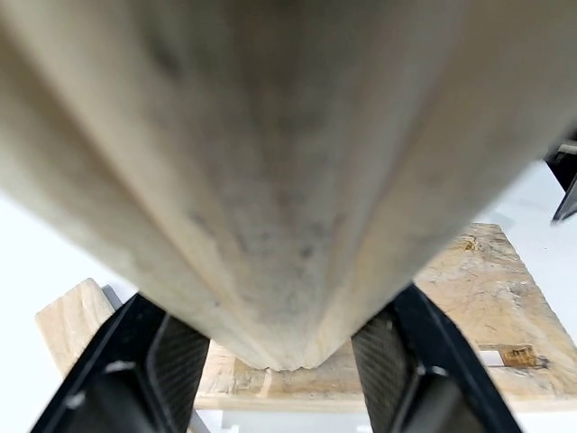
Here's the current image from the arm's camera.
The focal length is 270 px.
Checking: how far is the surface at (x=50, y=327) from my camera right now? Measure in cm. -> approx. 15.0 centimetres
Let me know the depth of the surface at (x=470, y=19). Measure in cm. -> approx. 4.0 centimetres
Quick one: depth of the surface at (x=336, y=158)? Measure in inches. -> approx. 1.7 inches
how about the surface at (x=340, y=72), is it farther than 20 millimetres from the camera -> yes
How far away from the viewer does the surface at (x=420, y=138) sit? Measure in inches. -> approx. 1.7 inches
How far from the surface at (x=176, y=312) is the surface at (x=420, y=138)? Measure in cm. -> approx. 6.2 centimetres
